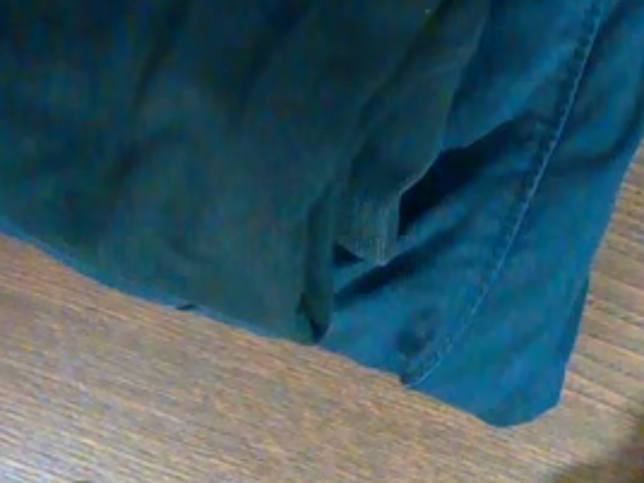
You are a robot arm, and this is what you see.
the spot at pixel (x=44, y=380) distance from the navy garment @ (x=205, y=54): 13.1 cm.
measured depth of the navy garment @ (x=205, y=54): 16.2 cm.
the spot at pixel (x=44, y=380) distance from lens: 25.1 cm.
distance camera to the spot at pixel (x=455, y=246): 17.6 cm.
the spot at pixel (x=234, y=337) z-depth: 23.9 cm.
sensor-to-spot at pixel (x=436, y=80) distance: 16.6 cm.
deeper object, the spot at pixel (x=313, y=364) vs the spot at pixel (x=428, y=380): The spot at pixel (x=313, y=364).
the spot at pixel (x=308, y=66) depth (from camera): 15.5 cm.
